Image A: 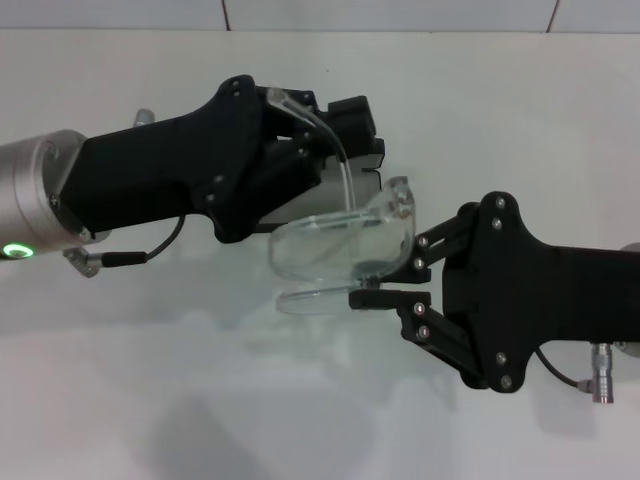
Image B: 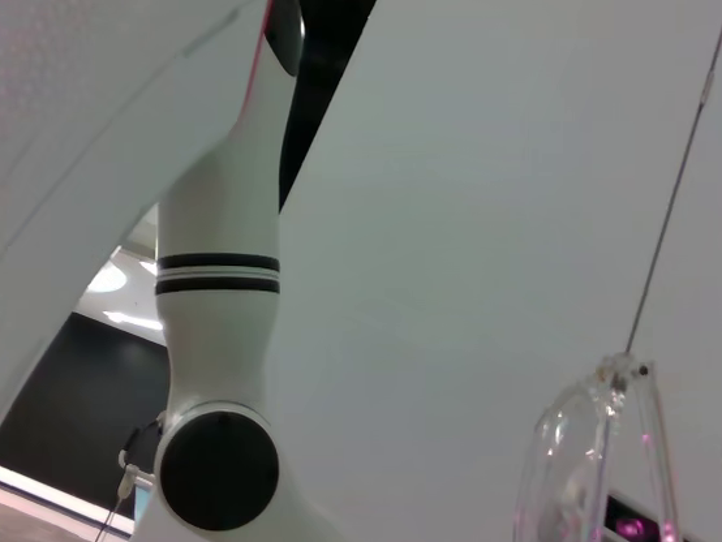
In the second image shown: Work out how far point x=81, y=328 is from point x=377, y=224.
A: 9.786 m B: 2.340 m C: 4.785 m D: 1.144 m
C
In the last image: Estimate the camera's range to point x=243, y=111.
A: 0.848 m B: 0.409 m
B
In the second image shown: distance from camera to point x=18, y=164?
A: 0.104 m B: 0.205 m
B
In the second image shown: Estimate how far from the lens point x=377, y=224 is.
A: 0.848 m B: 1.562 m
A
